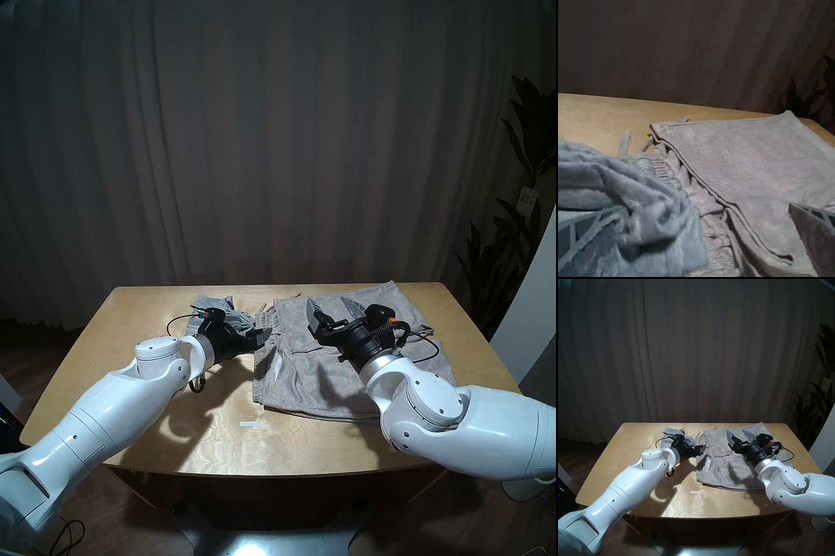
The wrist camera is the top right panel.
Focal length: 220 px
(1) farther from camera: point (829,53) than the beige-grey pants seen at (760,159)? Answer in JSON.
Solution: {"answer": true}
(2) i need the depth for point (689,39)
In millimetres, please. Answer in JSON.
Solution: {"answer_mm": 883}
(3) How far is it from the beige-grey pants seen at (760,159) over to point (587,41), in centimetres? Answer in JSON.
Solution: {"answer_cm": 73.4}
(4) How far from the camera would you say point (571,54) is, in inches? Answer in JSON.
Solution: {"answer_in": 29.2}
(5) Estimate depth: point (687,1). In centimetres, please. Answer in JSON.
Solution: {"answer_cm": 78.8}
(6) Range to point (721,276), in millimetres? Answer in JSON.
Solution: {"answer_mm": 144}
